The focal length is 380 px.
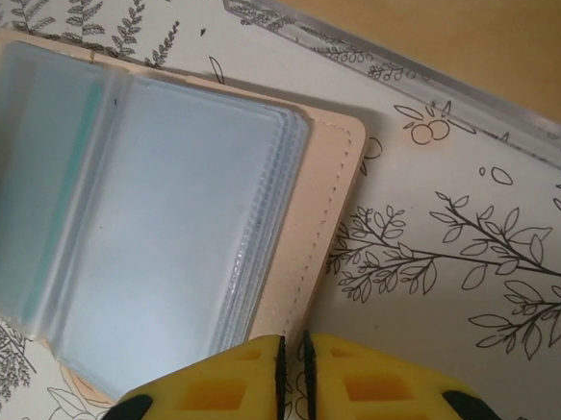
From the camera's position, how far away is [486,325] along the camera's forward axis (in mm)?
83

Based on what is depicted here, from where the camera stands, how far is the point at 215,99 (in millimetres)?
104

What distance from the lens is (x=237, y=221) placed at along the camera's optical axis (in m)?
0.098

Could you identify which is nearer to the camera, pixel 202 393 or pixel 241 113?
pixel 202 393

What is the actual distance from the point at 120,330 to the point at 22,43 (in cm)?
11.6

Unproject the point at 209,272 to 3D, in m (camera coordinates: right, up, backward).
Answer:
(-0.019, -0.017, -0.102)

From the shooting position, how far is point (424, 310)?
8.8cm

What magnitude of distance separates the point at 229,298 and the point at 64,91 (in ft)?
0.308

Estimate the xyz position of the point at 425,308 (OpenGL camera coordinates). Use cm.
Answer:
(3.5, -2.4, -8.8)

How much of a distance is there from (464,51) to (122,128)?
9.6 centimetres

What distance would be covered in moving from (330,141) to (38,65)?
0.381ft

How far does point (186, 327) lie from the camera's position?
0.104 m

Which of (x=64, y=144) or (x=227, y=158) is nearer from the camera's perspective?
(x=227, y=158)

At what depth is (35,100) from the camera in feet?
0.449

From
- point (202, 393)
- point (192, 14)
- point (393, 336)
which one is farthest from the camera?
point (192, 14)

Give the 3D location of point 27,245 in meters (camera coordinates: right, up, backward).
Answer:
(-0.089, -0.013, -0.134)

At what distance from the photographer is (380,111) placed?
0.095 meters

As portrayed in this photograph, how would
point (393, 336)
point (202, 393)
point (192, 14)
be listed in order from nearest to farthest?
1. point (202, 393)
2. point (393, 336)
3. point (192, 14)

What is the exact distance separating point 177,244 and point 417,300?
0.065m

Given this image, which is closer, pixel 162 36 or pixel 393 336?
pixel 393 336

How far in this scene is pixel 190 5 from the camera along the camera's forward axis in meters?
0.121

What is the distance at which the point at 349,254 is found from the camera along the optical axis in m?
0.096

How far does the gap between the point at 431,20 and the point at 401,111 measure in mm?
23
